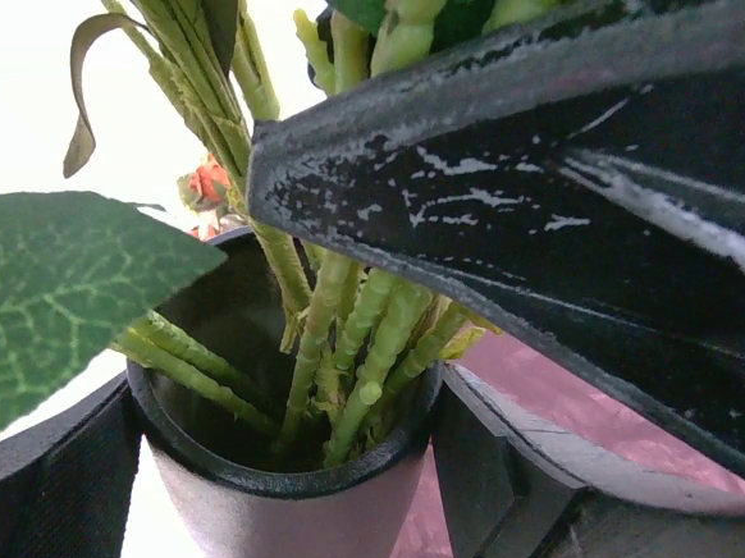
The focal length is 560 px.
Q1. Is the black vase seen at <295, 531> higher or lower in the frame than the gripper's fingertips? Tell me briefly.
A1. The black vase seen at <295, 531> is lower in the frame.

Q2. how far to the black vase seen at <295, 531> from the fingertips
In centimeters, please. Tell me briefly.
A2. 4.3 centimetres.

